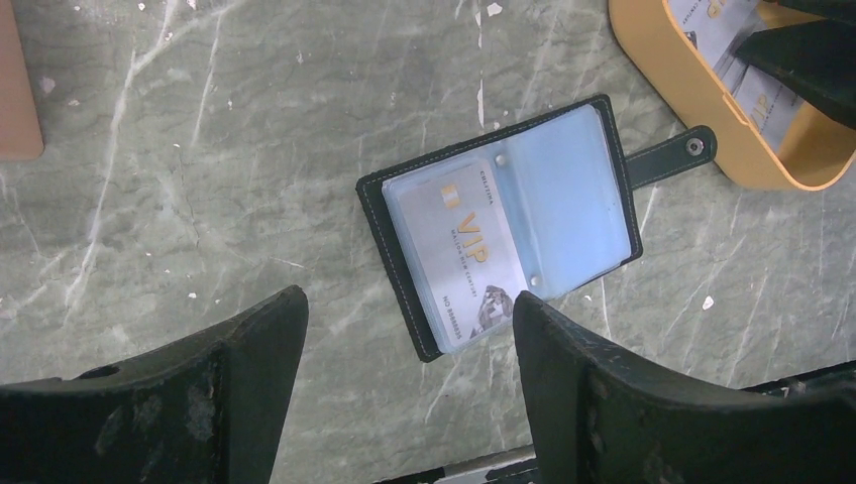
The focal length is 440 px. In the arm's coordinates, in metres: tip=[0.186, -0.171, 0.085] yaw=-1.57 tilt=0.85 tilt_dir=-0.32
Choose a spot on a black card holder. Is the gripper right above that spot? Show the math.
Black card holder: pixel (687, 150)
Where the gripper would land: (360, 264)
Error right in the image ≈ 0.179 m
Error up in the image ≈ 0.064 m
Image right, in the arm's axes = (cos(yaw), sin(yaw)) = (cos(-1.57), sin(-1.57)) = (0.001, -1.000)
Image up, in the arm's axes = (-sin(yaw), cos(yaw)) = (1.000, 0.001)
Move = error right × image right + error up × image up = 0.179 × (0.001, -1.000) + 0.064 × (1.000, 0.001) = (0.064, -0.179) m
Target = tip + move = (0.186, -0.171) + (0.064, -0.179) = (0.250, -0.350) m
Distance to move = √(0.064² + (-0.179)²) = 0.190 m
Lined up (within 0.02 m)? 0.190 ≥ 0.02, so no
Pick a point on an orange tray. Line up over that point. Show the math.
Orange tray: pixel (810, 163)
Where the gripper would land: (360, 264)
Error right in the image ≈ 0.289 m
Error up in the image ≈ 0.062 m
Image right, in the arm's axes = (cos(yaw), sin(yaw)) = (cos(-1.57), sin(-1.57)) = (0.001, -1.000)
Image up, in the arm's axes = (-sin(yaw), cos(yaw)) = (1.000, 0.001)
Move = error right × image right + error up × image up = 0.289 × (0.001, -1.000) + 0.062 × (1.000, 0.001) = (0.062, -0.289) m
Target = tip + move = (0.186, -0.171) + (0.062, -0.289) = (0.248, -0.460) m
Distance to move = √(0.062² + (-0.289)²) = 0.296 m
Lined up before the move (within 0.02 m)? 0.296 ≥ 0.02, so no
